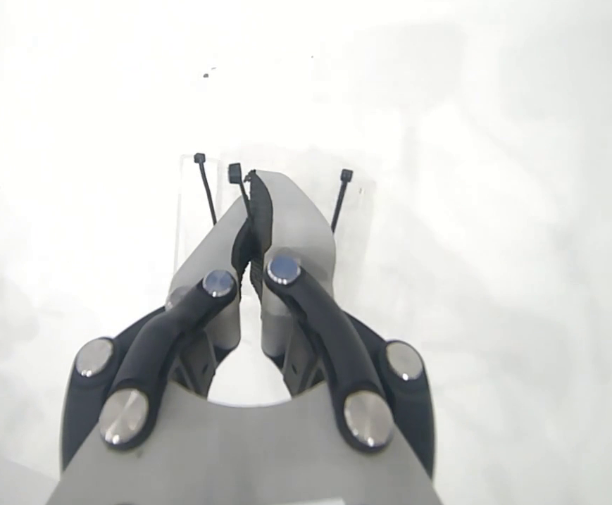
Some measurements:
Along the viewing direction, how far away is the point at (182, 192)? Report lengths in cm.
Approx. 18.5 cm
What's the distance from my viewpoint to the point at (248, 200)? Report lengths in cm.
Approx. 11.4 cm
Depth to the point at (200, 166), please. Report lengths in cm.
Approx. 17.4 cm
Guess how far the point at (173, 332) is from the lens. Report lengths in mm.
Approx. 73 mm
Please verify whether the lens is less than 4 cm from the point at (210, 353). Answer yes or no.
No
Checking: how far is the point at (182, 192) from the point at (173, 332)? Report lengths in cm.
Approx. 13.3 cm
